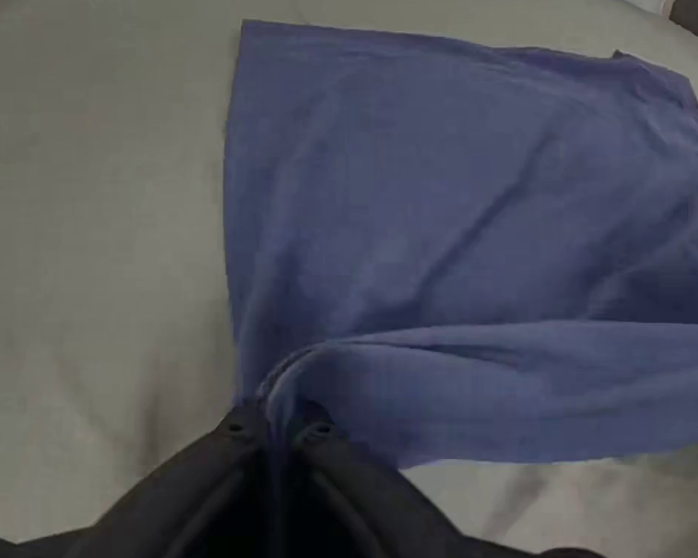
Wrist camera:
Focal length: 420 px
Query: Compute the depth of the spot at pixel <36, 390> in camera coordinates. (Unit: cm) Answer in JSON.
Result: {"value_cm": 16}
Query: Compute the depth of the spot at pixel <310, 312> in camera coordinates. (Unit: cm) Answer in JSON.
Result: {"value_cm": 20}
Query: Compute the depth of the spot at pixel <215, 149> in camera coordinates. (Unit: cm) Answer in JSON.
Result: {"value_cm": 27}
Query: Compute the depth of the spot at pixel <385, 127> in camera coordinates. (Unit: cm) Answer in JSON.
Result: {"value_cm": 28}
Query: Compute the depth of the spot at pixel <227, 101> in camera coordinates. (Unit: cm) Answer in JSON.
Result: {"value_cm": 30}
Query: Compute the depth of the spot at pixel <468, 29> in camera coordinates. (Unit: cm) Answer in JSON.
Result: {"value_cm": 47}
